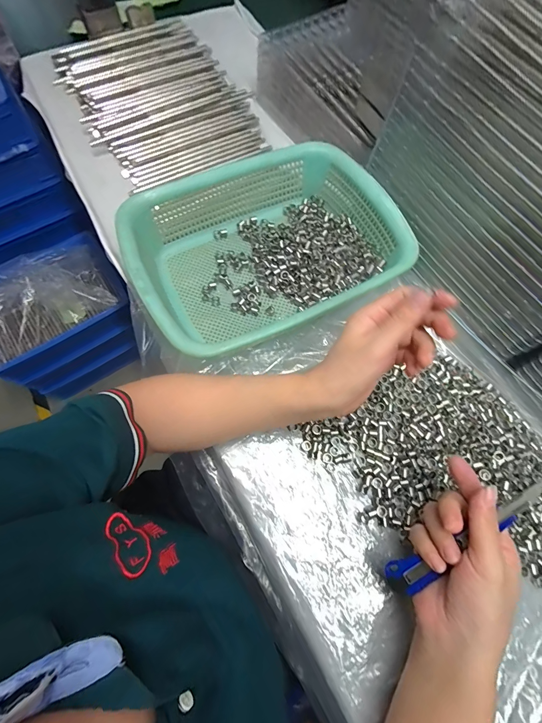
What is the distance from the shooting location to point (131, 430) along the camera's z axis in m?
0.29

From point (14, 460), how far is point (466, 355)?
44.4 cm

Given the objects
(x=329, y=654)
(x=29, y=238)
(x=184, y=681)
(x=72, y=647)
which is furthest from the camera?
(x=29, y=238)

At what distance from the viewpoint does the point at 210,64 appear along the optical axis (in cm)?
52.6

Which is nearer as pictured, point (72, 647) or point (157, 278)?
point (72, 647)

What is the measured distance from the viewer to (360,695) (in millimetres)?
267

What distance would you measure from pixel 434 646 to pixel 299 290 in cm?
34.7

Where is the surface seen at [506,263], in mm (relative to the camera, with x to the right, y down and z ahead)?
(224, -93, 301)

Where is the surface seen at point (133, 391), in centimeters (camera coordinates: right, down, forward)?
(-13.5, 2.9, 31.1)

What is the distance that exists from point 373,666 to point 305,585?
8.2cm

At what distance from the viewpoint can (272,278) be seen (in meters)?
0.40

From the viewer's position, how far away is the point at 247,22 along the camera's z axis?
0.61 metres

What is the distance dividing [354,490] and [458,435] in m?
0.13

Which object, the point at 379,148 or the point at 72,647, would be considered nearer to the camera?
the point at 72,647

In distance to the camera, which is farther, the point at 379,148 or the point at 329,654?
the point at 379,148

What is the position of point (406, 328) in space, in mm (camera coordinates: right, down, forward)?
(101, -25, 235)

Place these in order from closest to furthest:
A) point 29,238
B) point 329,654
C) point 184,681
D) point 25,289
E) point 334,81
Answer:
point 184,681, point 329,654, point 334,81, point 25,289, point 29,238

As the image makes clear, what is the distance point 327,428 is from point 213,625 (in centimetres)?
19.6

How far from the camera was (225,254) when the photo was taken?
1.369 ft

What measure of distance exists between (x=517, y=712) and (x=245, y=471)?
0.30 m

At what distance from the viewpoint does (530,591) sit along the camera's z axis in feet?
0.98

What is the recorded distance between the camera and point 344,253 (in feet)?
1.29

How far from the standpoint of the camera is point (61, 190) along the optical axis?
919 millimetres
